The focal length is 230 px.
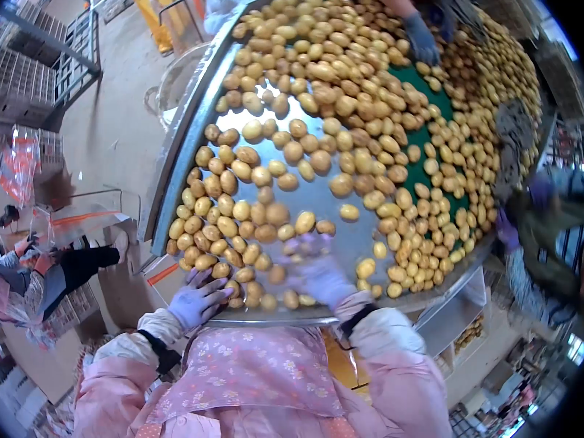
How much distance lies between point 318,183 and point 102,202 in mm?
1422

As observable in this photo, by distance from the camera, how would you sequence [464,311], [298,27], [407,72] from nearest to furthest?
[298,27] < [407,72] < [464,311]

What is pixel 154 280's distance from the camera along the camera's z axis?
0.645 m

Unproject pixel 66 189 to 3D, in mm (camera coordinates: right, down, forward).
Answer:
(-1609, -210, 979)

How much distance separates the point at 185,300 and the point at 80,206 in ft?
4.438

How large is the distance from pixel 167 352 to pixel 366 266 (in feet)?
1.648

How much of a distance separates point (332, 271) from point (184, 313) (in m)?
0.349

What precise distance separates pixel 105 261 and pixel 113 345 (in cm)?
127.0

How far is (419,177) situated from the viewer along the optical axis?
1.709ft

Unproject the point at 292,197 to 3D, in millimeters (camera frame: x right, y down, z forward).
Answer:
(1, -52, 538)

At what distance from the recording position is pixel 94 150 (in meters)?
1.064

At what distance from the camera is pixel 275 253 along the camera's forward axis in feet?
1.801

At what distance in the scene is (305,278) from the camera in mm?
507

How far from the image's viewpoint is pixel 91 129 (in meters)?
1.041

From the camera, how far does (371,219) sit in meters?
0.536

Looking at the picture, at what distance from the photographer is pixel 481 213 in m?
0.521

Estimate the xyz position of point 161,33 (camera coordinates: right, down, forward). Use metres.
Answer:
(-0.818, -1.223, 0.895)

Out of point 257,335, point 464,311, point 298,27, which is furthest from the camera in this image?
point 464,311

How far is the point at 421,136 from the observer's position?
0.495 m

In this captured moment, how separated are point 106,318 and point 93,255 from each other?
1.759ft

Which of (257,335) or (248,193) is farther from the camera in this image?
(248,193)
